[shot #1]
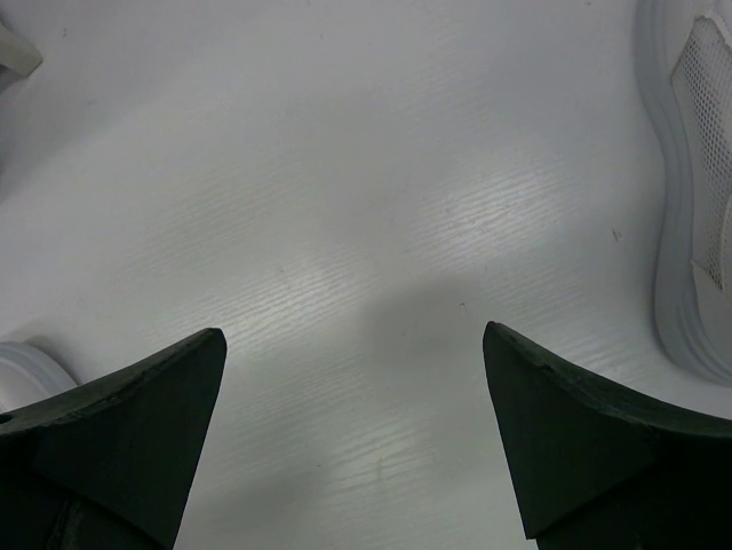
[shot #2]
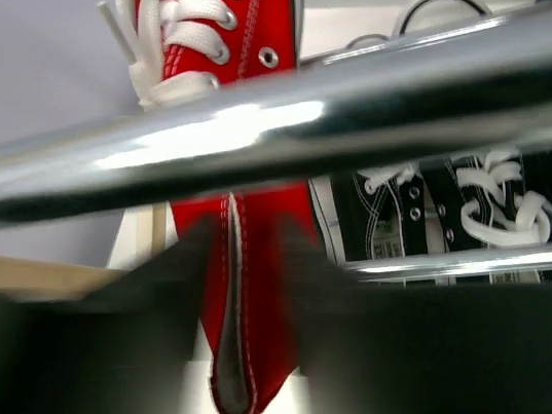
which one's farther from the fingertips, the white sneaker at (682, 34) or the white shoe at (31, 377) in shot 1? white shoe
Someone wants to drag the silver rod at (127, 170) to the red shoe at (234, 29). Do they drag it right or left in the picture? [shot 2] right
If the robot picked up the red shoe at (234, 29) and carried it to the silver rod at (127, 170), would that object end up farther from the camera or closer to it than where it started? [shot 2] closer
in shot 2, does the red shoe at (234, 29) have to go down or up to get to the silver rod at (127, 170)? down
